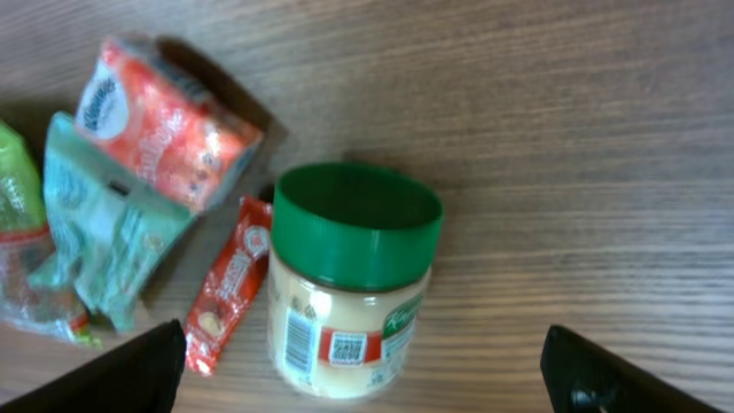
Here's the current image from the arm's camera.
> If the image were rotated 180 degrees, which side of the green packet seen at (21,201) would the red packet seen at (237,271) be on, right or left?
left
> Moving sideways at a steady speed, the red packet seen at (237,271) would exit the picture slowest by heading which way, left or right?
right
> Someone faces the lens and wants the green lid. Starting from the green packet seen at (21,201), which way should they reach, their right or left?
left
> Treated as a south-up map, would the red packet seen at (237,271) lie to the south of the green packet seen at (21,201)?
no
